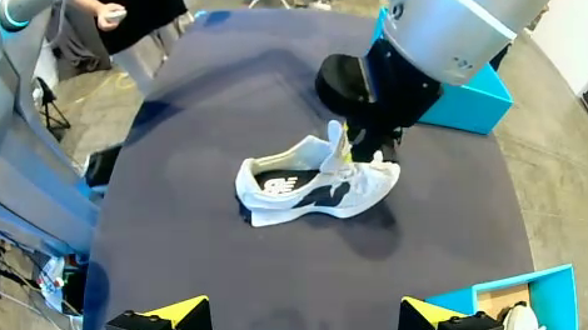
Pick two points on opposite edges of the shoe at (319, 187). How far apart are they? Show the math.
Real size ≈ 13.6 cm
Endpoints: (299, 142), (332, 215)
Apparent size = √((332 - 299)² + (215 - 142)²) = 80 px
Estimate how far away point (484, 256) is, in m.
0.451
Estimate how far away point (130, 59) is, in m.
0.732
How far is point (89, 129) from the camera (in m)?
1.457
